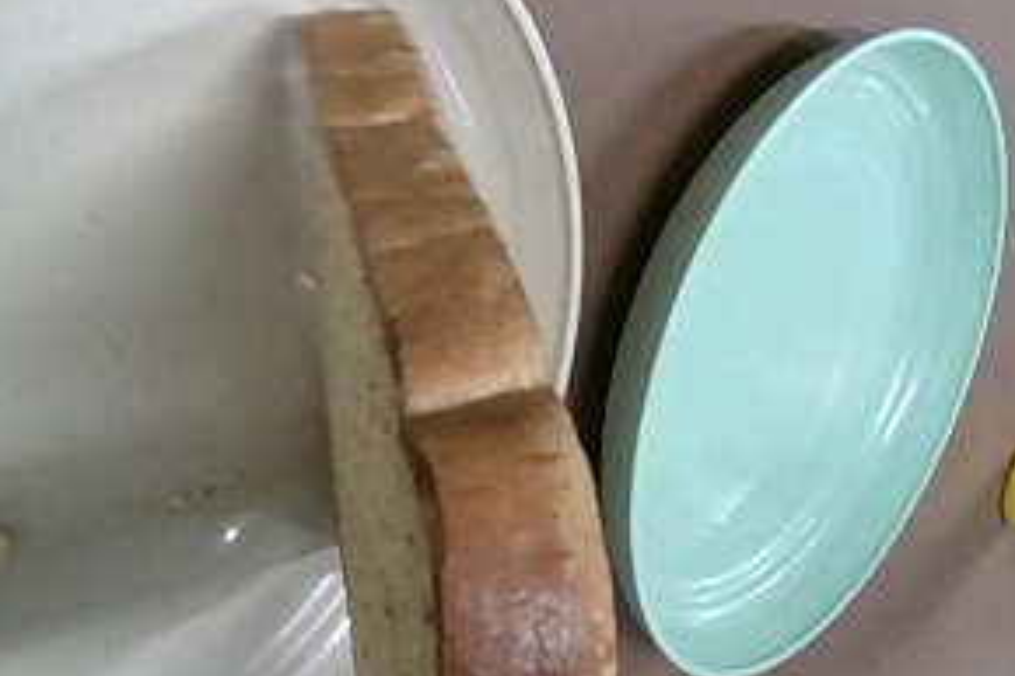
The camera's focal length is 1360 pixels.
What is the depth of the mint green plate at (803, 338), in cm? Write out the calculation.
Real size: about 19.2 cm
Opposite edges: (692, 669), (905, 31)
Apparent size = sqrt((905 - 692)^2 + (669 - 31)^2) = 673 px
Distance = focal length * real size / apparent size = 1360 * 19.2 / 673 = 38.8 cm
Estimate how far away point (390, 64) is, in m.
0.200
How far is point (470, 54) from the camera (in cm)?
26.9
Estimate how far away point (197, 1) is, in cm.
21.6
